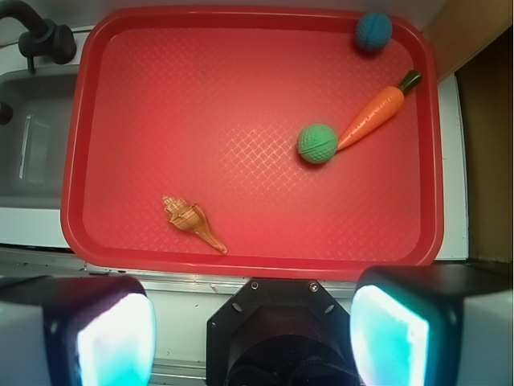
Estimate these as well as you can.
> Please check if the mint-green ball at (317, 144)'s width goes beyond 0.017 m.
Yes.
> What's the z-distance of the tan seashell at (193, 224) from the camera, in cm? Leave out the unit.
28.1
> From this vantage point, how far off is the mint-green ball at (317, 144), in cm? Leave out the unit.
27.3
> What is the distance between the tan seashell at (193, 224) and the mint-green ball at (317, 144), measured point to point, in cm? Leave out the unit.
15.4
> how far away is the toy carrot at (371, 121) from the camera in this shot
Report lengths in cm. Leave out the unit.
28.3
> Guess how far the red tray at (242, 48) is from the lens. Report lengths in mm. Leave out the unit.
311
